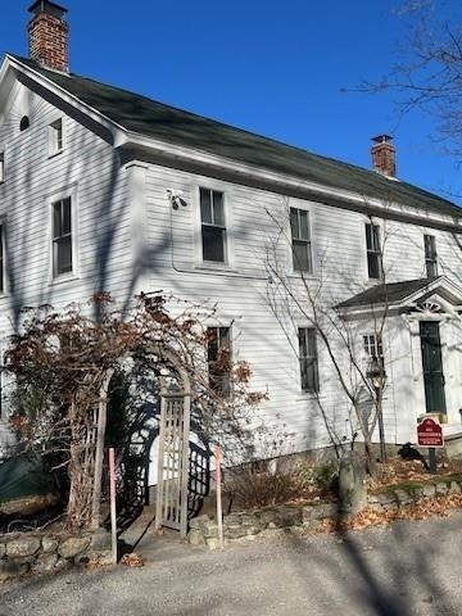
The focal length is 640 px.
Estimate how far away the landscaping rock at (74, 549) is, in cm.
749.6
